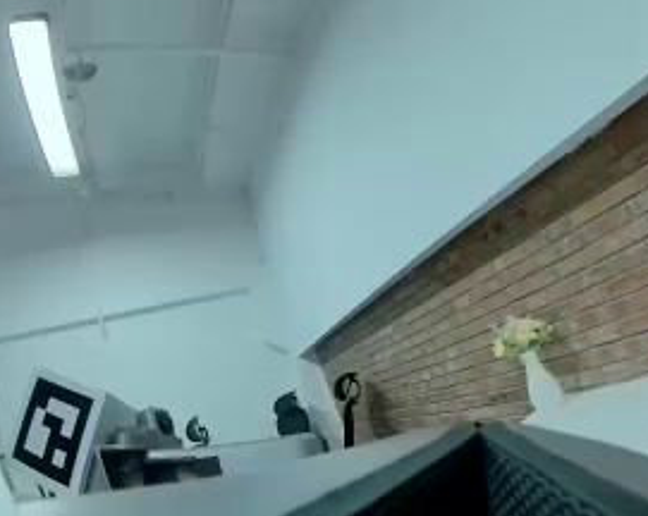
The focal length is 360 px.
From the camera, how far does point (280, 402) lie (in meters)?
2.848

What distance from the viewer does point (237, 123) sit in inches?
110.69

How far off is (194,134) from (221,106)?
14.61 inches

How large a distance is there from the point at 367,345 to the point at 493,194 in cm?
144.7

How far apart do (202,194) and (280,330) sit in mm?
1393

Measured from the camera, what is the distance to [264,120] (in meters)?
2.850

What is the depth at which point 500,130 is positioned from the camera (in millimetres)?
883

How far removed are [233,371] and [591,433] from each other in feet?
8.915

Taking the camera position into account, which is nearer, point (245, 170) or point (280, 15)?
point (280, 15)

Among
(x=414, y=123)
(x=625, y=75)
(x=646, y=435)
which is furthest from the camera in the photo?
(x=414, y=123)

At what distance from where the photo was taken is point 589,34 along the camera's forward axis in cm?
58.6

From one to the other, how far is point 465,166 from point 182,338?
8.542 feet

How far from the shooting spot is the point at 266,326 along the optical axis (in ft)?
10.421

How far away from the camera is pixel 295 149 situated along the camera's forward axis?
7.694 feet

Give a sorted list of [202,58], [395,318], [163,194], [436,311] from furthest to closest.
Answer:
[163,194] → [202,58] → [395,318] → [436,311]

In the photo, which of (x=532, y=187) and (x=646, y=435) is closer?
(x=646, y=435)

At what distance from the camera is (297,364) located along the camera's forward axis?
3.089m

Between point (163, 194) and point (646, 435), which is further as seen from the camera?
point (163, 194)

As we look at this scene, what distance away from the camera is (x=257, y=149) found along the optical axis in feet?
10.368

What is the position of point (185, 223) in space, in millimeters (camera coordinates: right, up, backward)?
(-1198, 283, -3323)

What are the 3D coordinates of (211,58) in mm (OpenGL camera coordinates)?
(-768, 1192, -2227)

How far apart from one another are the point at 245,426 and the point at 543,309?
249.8 centimetres

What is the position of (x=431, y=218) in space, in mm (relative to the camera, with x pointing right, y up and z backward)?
(362, 137, -1223)
